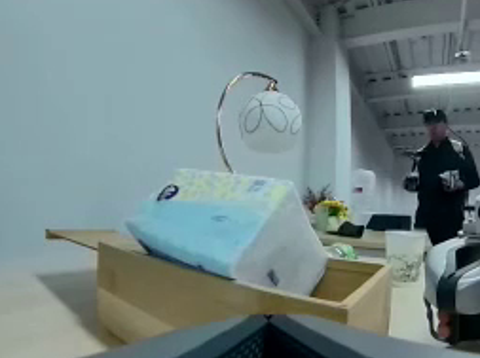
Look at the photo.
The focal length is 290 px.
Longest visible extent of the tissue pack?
15.5 centimeters.
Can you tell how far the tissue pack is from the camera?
17.8 centimeters.
